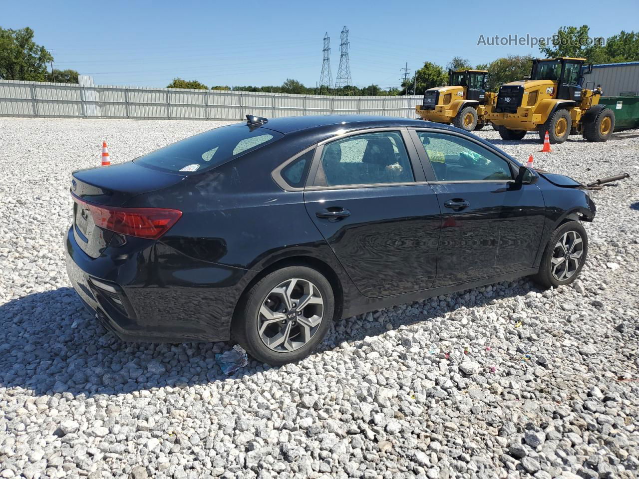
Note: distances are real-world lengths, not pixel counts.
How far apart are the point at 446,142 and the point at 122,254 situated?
2691 millimetres

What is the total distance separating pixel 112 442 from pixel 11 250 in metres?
3.86

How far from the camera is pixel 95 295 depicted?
3039 millimetres

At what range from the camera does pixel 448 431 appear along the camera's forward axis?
9.23ft

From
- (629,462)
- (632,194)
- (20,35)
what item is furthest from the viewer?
(20,35)

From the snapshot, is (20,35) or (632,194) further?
(20,35)

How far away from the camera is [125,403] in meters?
3.01

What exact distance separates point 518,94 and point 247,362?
1697cm

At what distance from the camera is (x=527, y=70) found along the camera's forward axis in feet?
250

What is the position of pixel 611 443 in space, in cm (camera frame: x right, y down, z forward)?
(160, 112, 272)

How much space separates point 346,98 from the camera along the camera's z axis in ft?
118

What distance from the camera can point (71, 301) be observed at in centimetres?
432

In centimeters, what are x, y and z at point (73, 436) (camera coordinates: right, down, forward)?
(-133, 107, 269)

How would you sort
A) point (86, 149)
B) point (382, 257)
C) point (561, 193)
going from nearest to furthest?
point (382, 257)
point (561, 193)
point (86, 149)

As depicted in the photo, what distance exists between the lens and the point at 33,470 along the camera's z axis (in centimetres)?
245

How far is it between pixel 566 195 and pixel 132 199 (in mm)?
3886

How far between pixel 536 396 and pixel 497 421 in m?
0.42

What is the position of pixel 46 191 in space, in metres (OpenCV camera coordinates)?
(-4.64, -0.81, 8.41)

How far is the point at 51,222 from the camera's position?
670cm

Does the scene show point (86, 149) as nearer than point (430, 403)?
No

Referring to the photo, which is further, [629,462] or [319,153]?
[319,153]

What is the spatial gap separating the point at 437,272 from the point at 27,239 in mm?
4884

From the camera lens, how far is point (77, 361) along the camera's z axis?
3.39m
